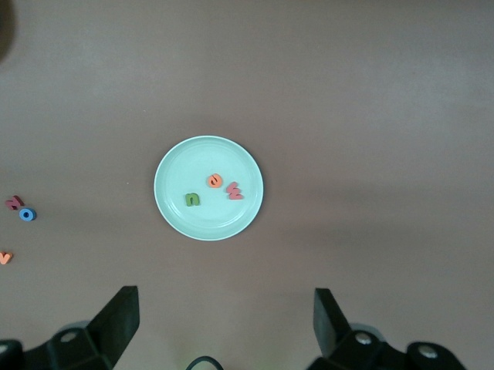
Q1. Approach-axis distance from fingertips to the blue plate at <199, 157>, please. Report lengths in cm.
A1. 39.5 cm.

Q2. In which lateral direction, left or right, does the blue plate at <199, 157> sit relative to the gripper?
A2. Left.

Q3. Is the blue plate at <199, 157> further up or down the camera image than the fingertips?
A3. Up.

